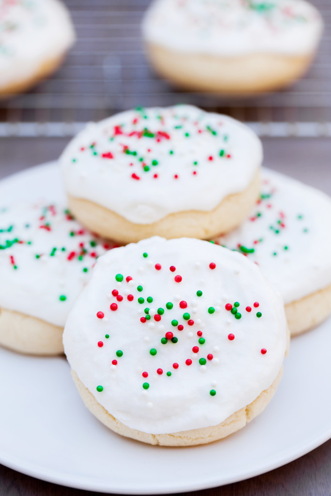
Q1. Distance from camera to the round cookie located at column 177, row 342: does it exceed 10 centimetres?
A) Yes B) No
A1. A

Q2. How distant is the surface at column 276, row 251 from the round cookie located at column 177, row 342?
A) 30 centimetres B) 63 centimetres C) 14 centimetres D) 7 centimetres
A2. D

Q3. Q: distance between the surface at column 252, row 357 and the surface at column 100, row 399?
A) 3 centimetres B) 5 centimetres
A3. B

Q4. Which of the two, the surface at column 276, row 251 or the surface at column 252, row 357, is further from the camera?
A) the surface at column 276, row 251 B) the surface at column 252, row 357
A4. A

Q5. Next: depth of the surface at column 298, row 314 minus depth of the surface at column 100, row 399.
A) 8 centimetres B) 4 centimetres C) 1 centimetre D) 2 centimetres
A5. B

